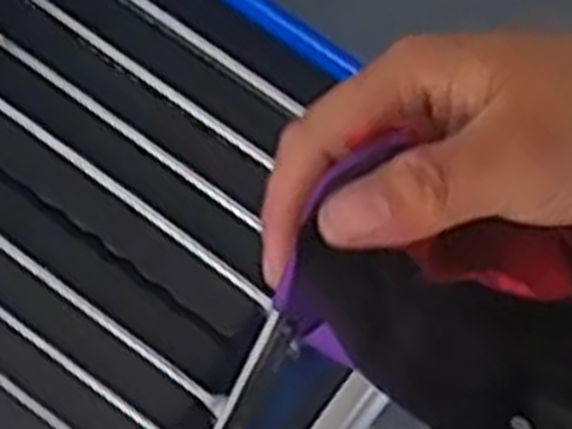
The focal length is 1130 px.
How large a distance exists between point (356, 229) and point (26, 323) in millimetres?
283

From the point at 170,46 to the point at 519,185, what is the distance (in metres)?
0.321

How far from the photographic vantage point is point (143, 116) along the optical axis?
58.7 cm

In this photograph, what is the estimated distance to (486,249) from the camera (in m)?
0.336

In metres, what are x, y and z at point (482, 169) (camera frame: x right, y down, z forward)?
(0.054, -0.012, 0.317)

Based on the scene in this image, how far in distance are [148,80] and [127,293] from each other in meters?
0.116

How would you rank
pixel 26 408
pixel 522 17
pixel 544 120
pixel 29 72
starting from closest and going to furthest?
pixel 544 120 < pixel 26 408 < pixel 29 72 < pixel 522 17

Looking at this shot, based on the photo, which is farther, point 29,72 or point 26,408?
point 29,72

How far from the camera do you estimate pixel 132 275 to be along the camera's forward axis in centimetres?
56.3

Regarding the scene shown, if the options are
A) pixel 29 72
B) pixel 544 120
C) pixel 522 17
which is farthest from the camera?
pixel 522 17

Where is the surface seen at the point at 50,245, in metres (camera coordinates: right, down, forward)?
(-0.119, 0.015, 0.563)

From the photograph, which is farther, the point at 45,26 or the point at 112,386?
the point at 45,26

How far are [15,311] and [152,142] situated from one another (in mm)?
111

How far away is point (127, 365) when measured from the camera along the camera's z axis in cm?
54.6

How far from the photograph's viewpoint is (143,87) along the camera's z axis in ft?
1.948

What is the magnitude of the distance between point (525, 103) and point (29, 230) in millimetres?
317

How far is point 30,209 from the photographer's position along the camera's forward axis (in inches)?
22.34

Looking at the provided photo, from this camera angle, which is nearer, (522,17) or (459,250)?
(459,250)

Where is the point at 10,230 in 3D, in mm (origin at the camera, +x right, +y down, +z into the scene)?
(-139, 8, 564)

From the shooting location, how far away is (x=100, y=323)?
55.3 centimetres

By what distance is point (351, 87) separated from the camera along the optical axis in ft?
1.137

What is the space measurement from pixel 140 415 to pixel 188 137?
14.6cm

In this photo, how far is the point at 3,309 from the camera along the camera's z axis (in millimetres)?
552
